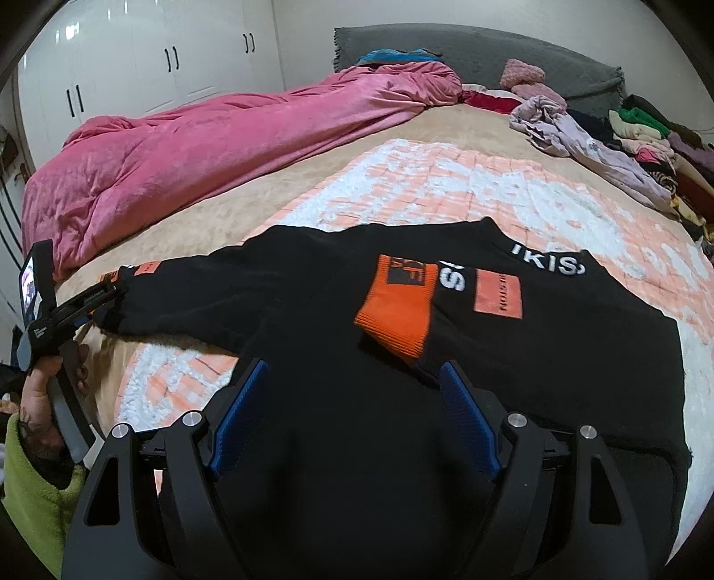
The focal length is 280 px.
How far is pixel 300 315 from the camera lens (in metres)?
0.198

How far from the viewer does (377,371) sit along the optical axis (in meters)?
0.175

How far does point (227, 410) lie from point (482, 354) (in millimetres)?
152

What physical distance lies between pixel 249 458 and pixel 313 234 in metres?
0.209

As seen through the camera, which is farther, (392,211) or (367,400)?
(392,211)

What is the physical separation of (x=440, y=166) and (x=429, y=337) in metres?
0.379

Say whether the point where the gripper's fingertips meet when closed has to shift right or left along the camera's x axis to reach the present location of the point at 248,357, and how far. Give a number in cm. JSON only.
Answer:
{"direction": "left", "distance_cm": 7.3}

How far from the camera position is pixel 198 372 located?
18.5 centimetres

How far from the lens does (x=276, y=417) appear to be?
15.2 cm

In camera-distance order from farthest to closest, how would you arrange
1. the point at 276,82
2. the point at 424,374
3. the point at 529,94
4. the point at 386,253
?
the point at 276,82, the point at 529,94, the point at 386,253, the point at 424,374

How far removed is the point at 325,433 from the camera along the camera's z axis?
145 millimetres

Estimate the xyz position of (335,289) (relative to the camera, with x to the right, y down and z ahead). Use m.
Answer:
(-0.015, -0.003, 0.216)

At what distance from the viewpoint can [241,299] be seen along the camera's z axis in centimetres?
21.1

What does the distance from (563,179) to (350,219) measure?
48.0cm

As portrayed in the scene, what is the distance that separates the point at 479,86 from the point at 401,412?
69.95 inches

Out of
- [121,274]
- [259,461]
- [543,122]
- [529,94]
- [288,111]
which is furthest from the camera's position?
[529,94]

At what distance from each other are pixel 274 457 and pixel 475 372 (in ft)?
0.431

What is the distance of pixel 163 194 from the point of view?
15.65 inches

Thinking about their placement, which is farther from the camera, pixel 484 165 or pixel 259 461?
pixel 484 165

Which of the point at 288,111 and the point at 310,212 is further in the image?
the point at 288,111

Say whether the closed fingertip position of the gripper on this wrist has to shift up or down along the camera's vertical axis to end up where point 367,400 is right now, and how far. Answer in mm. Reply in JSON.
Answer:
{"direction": "down", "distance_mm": 29}

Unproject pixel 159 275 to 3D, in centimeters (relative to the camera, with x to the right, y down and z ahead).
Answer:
(-24.0, -2.2, 27.2)

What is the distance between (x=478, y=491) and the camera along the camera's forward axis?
10.9cm

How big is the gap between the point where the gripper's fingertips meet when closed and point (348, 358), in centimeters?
5.1

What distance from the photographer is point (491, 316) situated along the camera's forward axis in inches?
7.45

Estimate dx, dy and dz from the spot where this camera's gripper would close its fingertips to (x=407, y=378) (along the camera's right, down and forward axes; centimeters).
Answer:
(3.3, 1.9, 4.2)

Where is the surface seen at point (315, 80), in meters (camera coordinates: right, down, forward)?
(-0.359, -1.945, 1.924)
